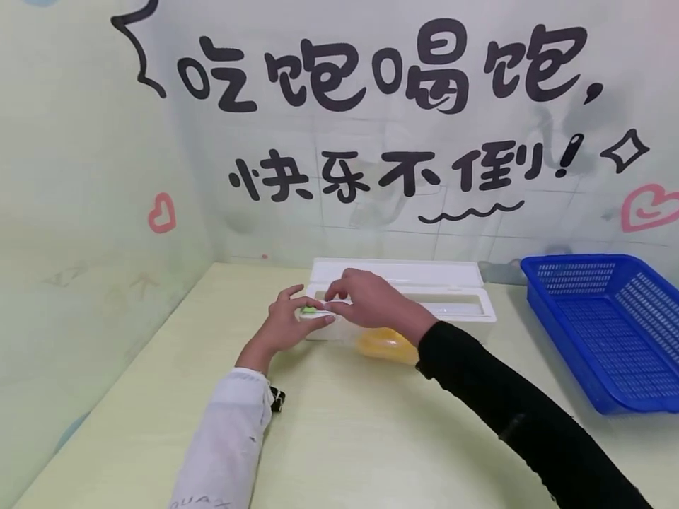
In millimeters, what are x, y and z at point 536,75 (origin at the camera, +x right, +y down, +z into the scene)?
(284, -288, 455)

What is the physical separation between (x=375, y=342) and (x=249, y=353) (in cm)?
20.7

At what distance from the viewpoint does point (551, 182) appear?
0.57m

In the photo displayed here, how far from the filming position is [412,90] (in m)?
0.51

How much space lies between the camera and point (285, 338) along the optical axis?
518mm

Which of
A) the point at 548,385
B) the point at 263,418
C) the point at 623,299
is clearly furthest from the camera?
the point at 623,299

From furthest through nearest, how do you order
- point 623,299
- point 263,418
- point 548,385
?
point 623,299 > point 548,385 > point 263,418

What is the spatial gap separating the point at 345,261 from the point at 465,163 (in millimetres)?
310

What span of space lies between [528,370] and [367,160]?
1.641ft

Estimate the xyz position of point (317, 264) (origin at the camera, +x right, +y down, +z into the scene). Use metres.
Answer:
(-0.042, 0.022, 0.686)

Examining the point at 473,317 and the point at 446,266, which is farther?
the point at 446,266

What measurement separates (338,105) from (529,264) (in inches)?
18.98

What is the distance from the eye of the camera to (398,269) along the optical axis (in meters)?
0.66

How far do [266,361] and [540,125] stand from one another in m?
0.58

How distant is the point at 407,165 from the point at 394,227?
0.15 meters

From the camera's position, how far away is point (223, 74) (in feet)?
1.79

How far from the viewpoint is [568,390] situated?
513 millimetres

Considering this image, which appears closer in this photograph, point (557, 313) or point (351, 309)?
point (351, 309)

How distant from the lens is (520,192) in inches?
23.40

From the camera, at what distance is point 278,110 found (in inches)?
22.33

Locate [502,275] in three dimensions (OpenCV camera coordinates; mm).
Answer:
(367, 53, 722)

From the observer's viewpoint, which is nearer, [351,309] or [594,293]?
[351,309]

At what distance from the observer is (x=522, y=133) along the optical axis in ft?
1.70
